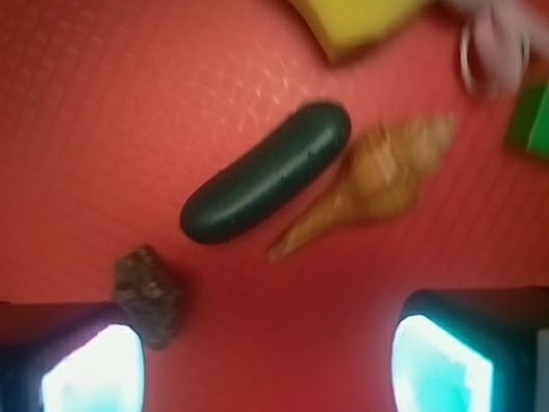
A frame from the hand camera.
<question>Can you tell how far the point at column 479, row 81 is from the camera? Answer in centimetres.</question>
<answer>Around 13.1 centimeters.</answer>
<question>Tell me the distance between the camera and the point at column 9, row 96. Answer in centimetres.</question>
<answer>Around 12.7 centimeters.</answer>
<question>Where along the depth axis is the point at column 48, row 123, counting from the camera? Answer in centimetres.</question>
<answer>Around 13.0 centimeters.</answer>
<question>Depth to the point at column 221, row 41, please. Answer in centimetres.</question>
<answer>Around 12.7 centimeters.</answer>
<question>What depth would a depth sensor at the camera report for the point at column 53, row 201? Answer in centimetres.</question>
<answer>Around 13.6 centimeters.</answer>
